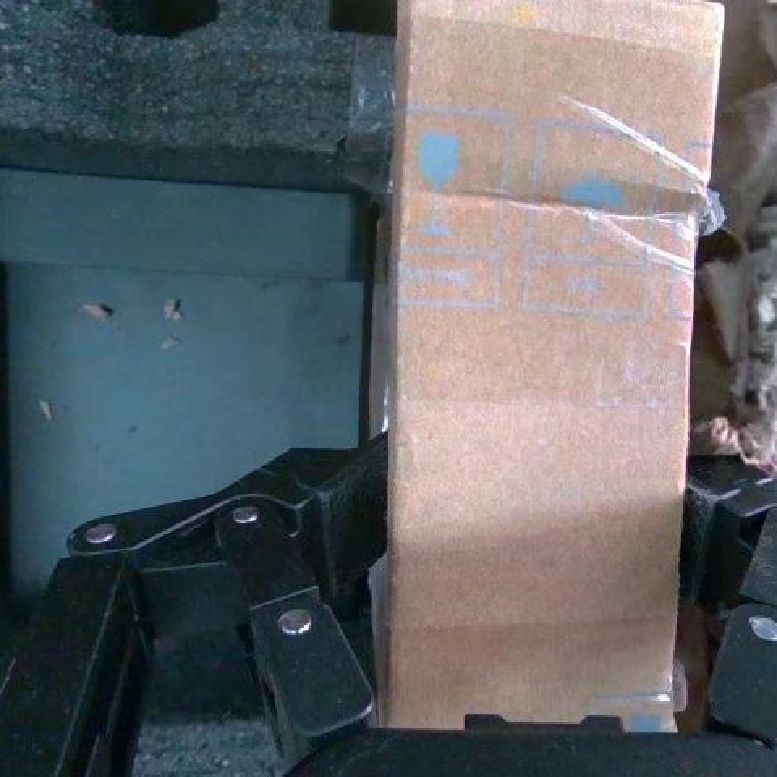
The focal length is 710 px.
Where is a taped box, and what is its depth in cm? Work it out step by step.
Location: (556, 93)
Edge pixels: (395, 358), (686, 368)
Span in pixels = √((686 − 395)² + (368 − 358)²) = 291 px
Real span ≈ 4.9 cm
Depth = focal length × real span / span in pixels = 710 × 4.9 / 291 = 12.0 cm
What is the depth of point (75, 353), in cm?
33.5
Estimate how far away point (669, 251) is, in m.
0.118
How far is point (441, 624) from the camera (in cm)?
12.0
